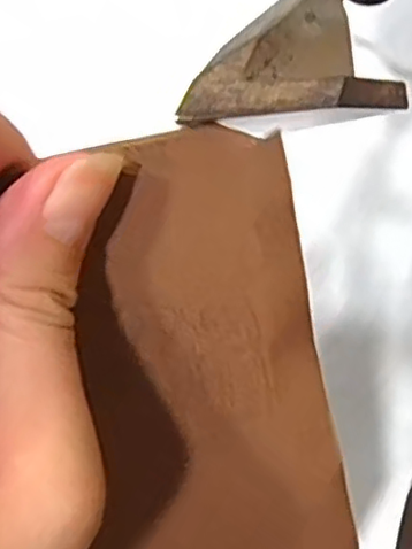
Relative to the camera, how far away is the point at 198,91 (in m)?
0.133

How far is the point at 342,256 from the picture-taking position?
36.2cm

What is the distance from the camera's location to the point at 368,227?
1.182 ft

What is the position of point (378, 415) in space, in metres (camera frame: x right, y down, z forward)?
(0.082, 0.066, 0.346)

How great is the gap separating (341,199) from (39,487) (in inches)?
10.66

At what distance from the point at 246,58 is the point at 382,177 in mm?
236

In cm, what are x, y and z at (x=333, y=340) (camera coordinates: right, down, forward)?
(6.3, 3.2, 35.6)

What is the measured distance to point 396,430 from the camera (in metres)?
0.343

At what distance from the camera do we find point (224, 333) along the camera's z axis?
0.518 feet

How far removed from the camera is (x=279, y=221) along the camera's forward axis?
14.8cm

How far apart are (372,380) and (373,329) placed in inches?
0.97

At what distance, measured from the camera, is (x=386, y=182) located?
35.9cm

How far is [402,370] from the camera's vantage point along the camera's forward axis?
1.146 feet

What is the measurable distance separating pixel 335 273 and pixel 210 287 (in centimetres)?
21.8

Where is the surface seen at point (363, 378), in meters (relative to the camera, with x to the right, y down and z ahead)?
(0.076, 0.049, 0.351)

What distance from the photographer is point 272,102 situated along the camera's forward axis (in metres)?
0.134
